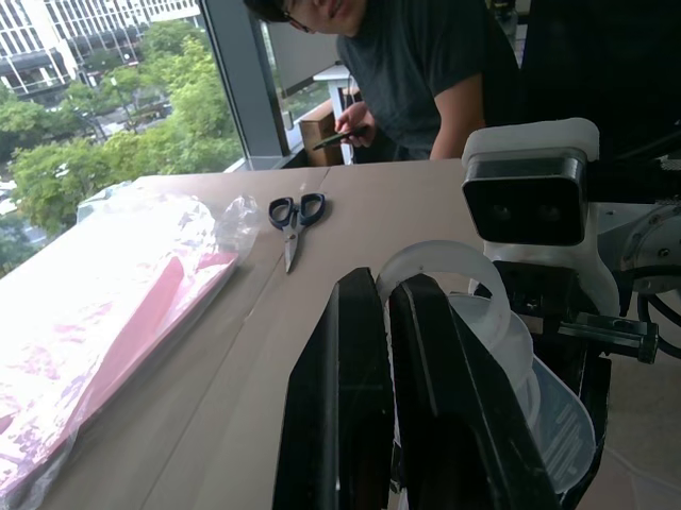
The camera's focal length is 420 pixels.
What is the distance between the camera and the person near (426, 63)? Roughly 80.1 centimetres from the viewpoint.
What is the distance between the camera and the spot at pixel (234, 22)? Roughly 98.3 centimetres from the viewpoint.
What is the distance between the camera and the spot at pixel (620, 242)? Roughly 21.5 centimetres from the viewpoint.
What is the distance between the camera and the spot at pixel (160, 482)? Roughly 28.0 centimetres from the viewpoint.
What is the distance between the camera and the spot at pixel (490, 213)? Roughly 16.1 centimetres from the viewpoint.
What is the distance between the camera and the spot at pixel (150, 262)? Roughly 48.5 centimetres from the viewpoint.
